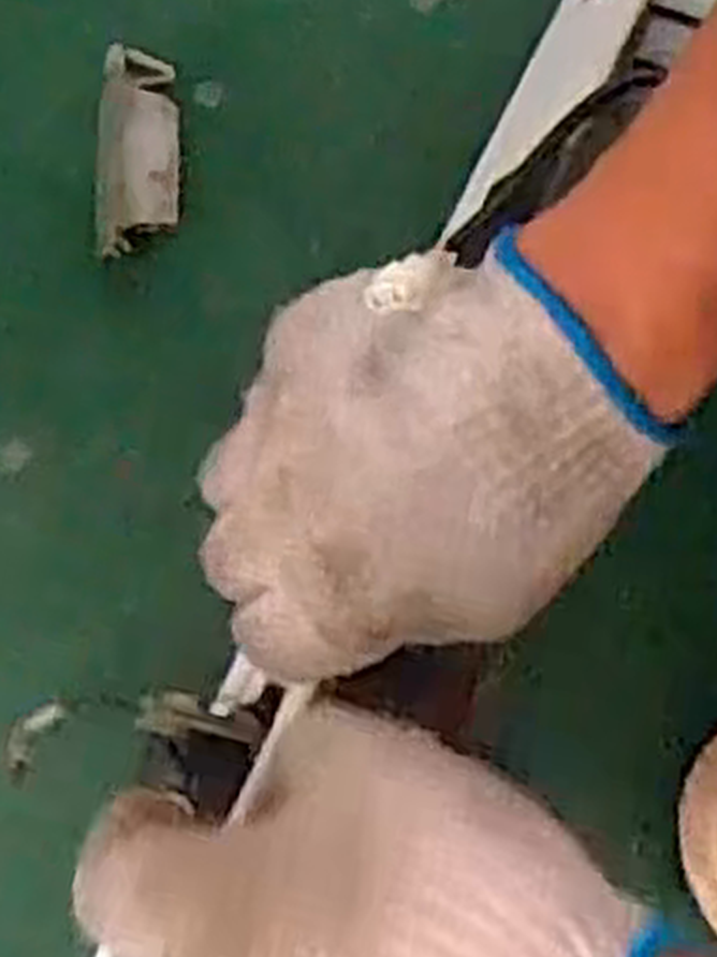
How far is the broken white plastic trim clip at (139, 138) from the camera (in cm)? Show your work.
Edges: (120, 44), (119, 258)
Physical span ≈ 7.6 cm
Span in pixels = √((120 - 119)² + (258 - 44)²) = 214 px
Focal length ≈ 1440 px
Depth = focal length × physical span / span in pixels = 1440 × 7.6 / 214 = 51.1 cm
